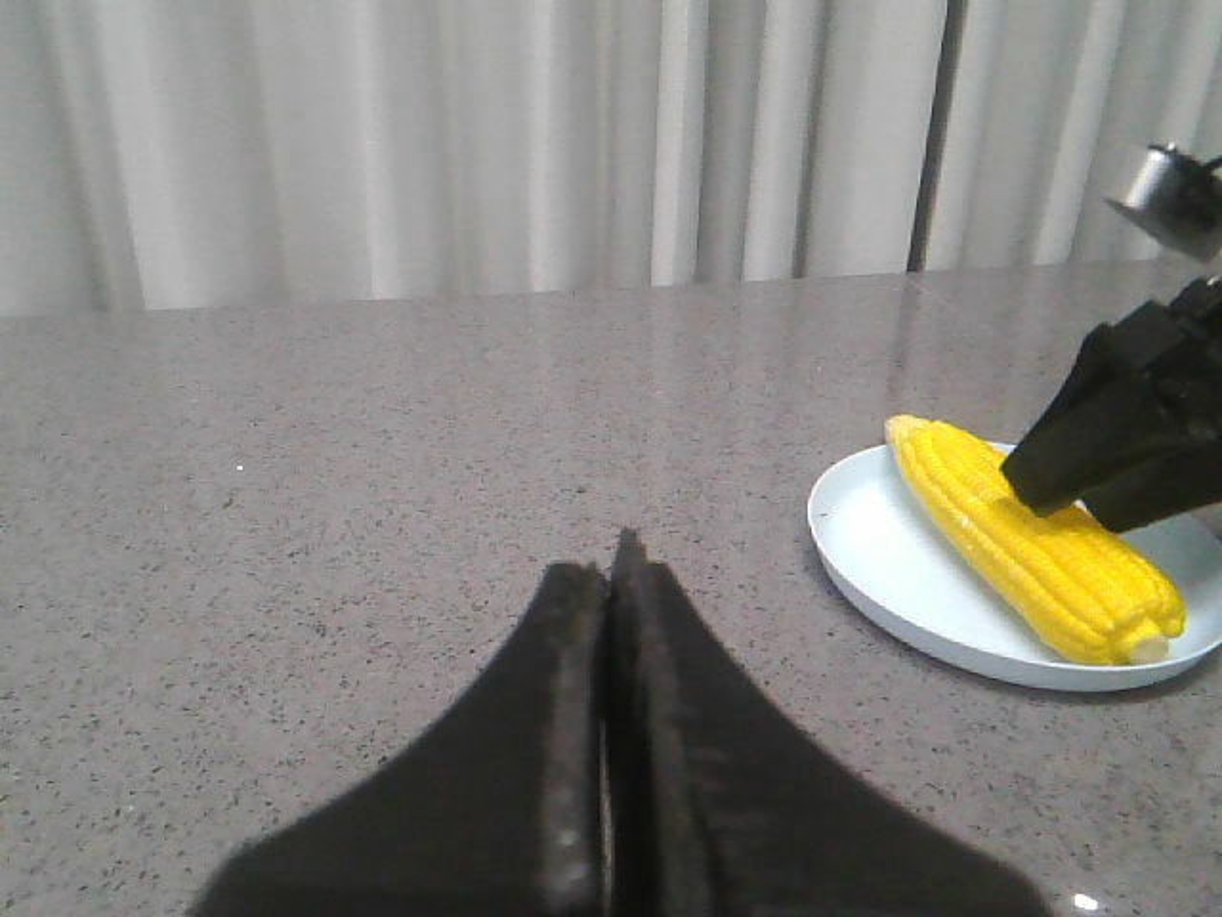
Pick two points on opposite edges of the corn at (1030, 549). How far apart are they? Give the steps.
Physical span ≈ 16.3 cm
Opposite edges: (887, 438), (1164, 654)
Span in the image = √((1164 - 887)² + (654 - 438)²) = 351 px
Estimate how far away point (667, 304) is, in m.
0.78
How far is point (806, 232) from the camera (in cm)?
86.3
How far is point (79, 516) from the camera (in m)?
0.47
